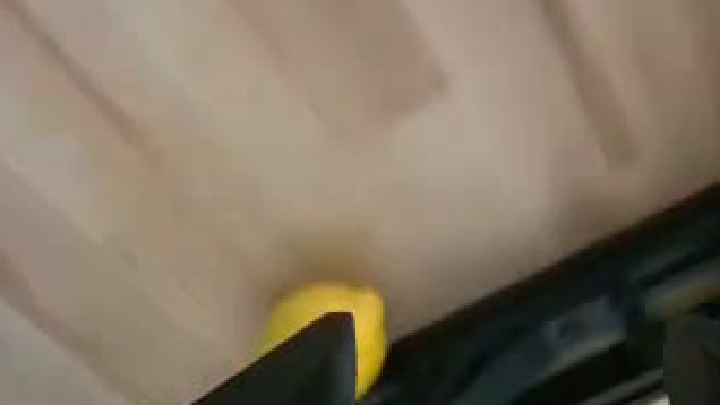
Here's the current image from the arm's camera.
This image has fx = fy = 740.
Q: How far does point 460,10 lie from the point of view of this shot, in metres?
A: 0.219
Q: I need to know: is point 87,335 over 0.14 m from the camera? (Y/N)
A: Y
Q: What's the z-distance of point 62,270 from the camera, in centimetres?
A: 27.1
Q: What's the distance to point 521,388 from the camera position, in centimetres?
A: 26.0
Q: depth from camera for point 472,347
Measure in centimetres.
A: 26.5
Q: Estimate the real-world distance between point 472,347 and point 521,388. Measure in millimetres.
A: 23
